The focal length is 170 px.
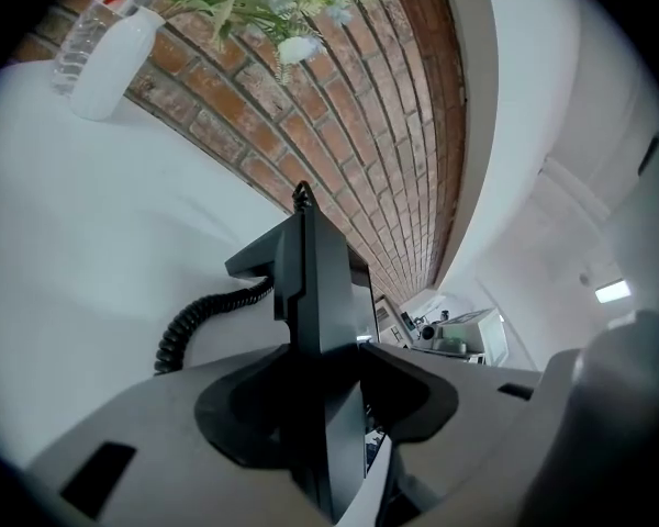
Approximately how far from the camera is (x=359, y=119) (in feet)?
1.020

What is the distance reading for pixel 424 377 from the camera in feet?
0.202

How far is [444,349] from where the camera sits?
149mm

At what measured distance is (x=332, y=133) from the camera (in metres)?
0.317

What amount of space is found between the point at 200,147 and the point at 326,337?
376mm

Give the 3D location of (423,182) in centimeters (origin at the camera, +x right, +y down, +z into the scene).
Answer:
(37.2, -31.8, 57.3)

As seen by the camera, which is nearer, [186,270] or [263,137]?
[186,270]

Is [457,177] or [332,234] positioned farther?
[457,177]

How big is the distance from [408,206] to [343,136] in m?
0.440

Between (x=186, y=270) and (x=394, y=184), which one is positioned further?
(x=394, y=184)

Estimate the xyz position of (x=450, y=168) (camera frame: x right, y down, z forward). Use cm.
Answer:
(52.0, -40.5, 56.5)

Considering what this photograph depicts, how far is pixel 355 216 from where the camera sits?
56.2cm

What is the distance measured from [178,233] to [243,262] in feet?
0.234

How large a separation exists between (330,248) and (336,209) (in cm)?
42.0

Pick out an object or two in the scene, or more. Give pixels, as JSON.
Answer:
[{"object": "white vase", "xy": [108, 56]}]

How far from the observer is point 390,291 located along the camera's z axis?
61.48 inches

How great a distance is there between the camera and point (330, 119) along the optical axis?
0.290 metres

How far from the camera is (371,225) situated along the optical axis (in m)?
0.642
